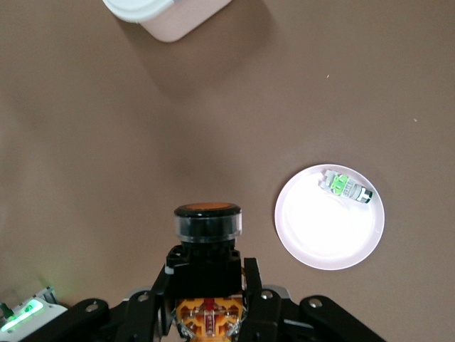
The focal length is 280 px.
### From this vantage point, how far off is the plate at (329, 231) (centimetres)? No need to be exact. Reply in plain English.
Relative to the camera, the plate at (329, 231) sits at a depth of 49 centimetres.

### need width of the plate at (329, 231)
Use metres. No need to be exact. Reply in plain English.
The plate at (329, 231) has a width of 0.18 metres.

